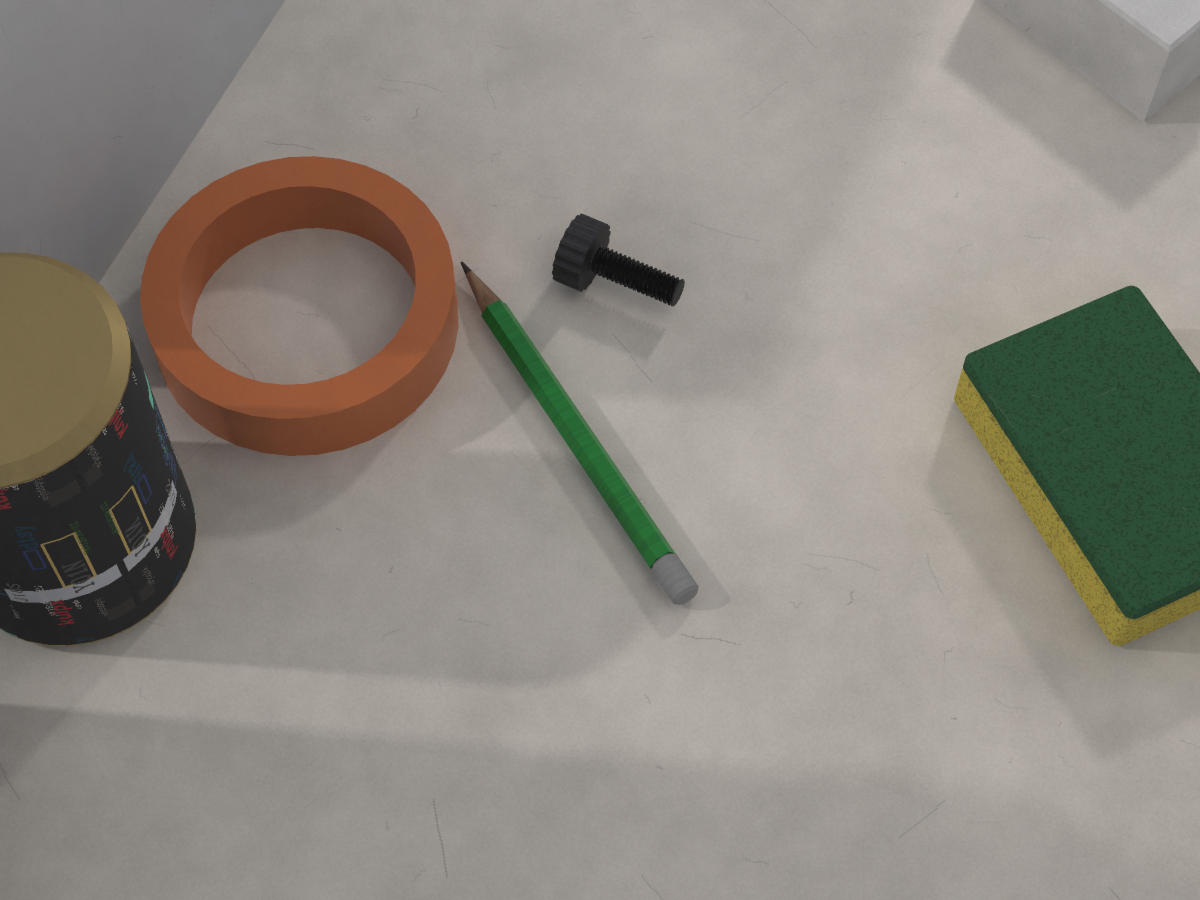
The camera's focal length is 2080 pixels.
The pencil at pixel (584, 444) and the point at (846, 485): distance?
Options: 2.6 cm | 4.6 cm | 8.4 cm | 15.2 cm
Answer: 8.4 cm
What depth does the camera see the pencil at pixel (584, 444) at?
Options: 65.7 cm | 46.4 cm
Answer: 65.7 cm
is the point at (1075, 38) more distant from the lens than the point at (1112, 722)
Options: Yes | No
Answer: Yes
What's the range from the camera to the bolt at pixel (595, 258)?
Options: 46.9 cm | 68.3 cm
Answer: 68.3 cm
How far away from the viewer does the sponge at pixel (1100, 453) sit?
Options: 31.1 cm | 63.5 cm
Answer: 63.5 cm
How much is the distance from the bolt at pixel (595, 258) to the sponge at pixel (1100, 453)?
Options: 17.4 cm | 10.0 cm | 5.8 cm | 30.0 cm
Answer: 17.4 cm
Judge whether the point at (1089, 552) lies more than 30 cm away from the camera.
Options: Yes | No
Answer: Yes
